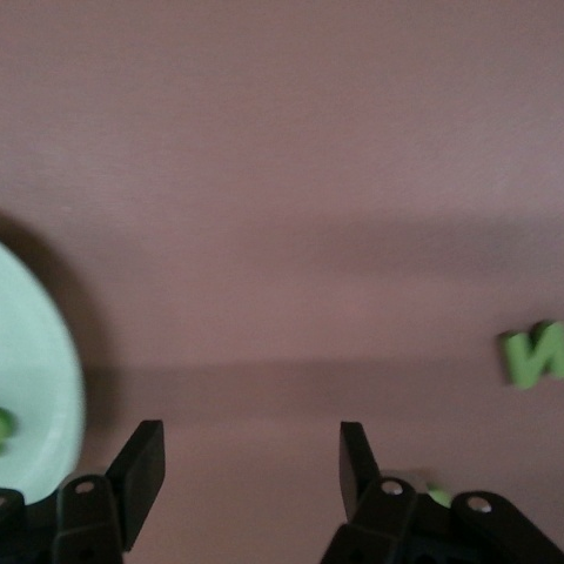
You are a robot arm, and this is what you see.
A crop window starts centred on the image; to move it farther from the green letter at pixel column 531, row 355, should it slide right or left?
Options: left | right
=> left
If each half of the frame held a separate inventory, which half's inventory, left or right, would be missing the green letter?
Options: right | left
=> left
